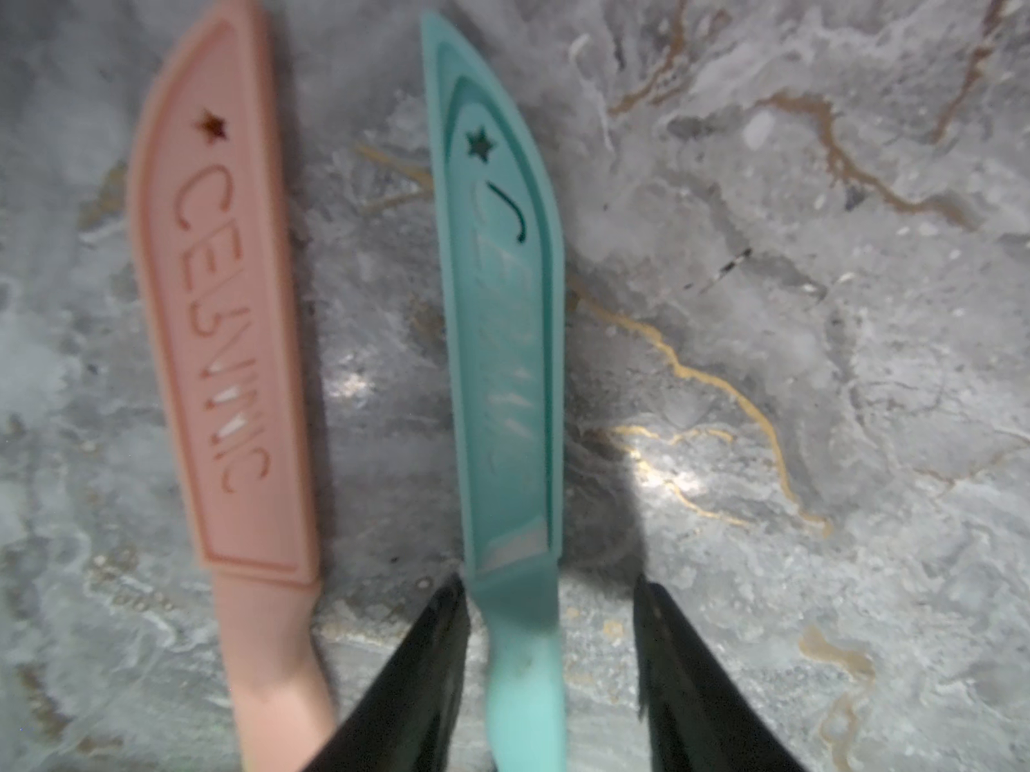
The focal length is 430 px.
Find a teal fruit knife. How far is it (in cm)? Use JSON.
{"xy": [491, 146], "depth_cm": 6.4}
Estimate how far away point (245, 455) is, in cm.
7.4
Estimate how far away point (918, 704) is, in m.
0.125
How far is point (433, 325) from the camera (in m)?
0.075
